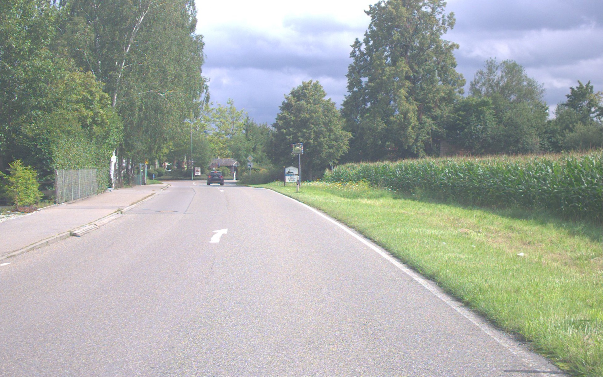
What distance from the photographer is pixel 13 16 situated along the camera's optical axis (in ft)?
127

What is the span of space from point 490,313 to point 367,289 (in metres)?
2.95

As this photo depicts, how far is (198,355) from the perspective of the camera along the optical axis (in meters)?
8.90

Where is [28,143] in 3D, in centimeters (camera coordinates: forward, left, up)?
(4378, 1104, 167)

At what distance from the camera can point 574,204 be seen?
3106 cm

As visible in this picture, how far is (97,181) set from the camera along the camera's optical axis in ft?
157

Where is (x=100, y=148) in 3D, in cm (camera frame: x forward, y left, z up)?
(4908, 907, 166)

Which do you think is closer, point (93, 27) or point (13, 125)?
point (13, 125)

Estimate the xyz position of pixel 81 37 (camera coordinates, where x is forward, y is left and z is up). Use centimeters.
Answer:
(6368, 1291, 866)

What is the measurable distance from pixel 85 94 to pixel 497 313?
3271 centimetres

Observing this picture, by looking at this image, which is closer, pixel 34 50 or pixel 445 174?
pixel 34 50

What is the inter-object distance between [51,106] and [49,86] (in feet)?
2.55

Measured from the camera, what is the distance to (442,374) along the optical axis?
808cm

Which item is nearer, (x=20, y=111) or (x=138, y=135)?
(x=20, y=111)

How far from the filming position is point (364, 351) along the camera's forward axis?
916 centimetres

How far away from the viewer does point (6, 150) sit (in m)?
43.3

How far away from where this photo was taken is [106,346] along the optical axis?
933 cm

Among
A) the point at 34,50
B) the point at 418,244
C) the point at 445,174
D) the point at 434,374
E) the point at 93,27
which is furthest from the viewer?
the point at 93,27

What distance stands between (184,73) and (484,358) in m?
62.2

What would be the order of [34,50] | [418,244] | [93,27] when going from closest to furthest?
1. [418,244]
2. [34,50]
3. [93,27]

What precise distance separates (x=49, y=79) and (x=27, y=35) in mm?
1773

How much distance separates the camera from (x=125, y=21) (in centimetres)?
6701

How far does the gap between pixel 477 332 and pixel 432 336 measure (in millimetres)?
508
